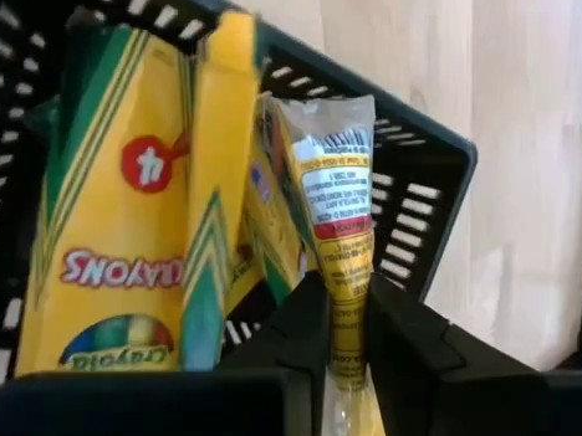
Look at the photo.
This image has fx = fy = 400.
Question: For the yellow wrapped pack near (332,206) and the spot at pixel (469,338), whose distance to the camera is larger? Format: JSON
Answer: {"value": "yellow wrapped pack near (332,206)"}

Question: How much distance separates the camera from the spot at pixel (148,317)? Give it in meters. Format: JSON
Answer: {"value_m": 0.109}

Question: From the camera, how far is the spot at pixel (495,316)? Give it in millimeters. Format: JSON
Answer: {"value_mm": 325}

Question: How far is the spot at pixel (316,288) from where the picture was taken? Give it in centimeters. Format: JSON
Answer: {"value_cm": 9.2}

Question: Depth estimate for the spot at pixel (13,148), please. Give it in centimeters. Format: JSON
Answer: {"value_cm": 10.8}

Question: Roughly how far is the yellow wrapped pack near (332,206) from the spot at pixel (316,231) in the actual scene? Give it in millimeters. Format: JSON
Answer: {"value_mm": 6}

